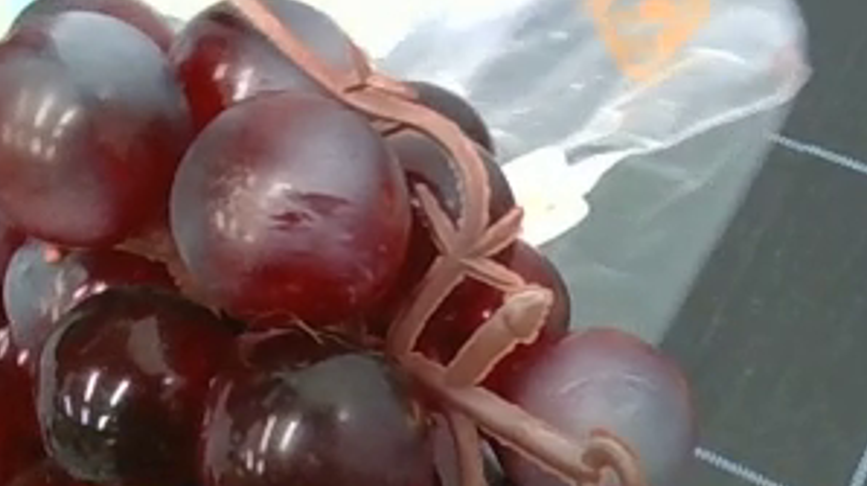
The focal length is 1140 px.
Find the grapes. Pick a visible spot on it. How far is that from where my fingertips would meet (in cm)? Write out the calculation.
Where the fingertips would meet: pixel (343, 456), depth ≈ 14.9 cm
Grapes: pixel (216, 292), depth ≈ 10.1 cm
Forward = object depth - fingertip depth = 10.1 - 14.9 = -4.8 cm
Right of the fingertips ≈ -1.0 cm
Down from the fingertips ≈ -2.0 cm
Total distance = √(forward² + right² + down²) = √((-4.8)² + (-1.0)² + (-2.0)²) = 5.3 cm
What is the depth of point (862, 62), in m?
0.372
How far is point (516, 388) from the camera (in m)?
0.114
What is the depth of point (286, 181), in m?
0.098
